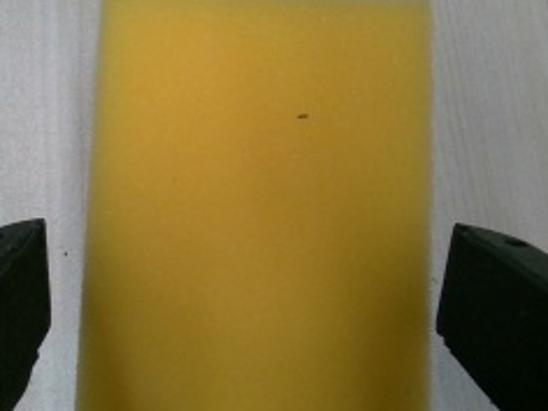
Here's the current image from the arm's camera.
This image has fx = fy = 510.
1. From where this photo was taken, how far away is the sponge at x=254, y=196?
10.1 cm or so.
2. What's the distance to the surface at x=166, y=133 from the camera position?
Estimated at 9.9 cm.
3. Looking at this photo, what's the depth of the surface at x=182, y=172?
About 9.9 cm from the camera.
4. Is the surface at x=117, y=84 more in the foreground than the surface at x=17, y=210? Yes or no?
yes
5. Would you say the surface at x=393, y=140 is behind the surface at x=68, y=175, depth-wise, from the camera's view? Yes or no?
no
6. How far off is the surface at x=488, y=337 from whoever took this picture?
7.7 cm.
